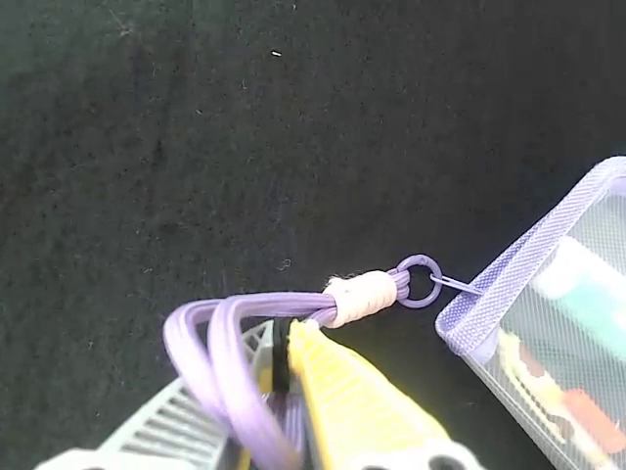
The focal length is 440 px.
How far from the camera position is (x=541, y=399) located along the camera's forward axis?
0.20 meters

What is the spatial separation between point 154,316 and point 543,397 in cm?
17.4

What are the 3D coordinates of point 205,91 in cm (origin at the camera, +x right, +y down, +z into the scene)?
(-4.2, -6.1, 19.5)

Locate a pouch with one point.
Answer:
(557, 324)

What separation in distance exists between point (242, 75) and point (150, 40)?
0.04 metres

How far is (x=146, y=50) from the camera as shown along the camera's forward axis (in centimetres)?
19.5

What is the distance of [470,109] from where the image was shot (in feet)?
0.66

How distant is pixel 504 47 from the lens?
7.99 inches

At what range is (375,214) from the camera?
0.645ft

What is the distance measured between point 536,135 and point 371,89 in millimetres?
78

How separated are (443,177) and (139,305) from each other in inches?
5.67

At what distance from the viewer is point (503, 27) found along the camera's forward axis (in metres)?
0.20

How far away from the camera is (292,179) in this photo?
0.641 ft

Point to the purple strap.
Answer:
(211, 333)

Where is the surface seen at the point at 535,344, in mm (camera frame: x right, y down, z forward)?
(103, 50, 198)

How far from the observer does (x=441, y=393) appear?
19.7 centimetres
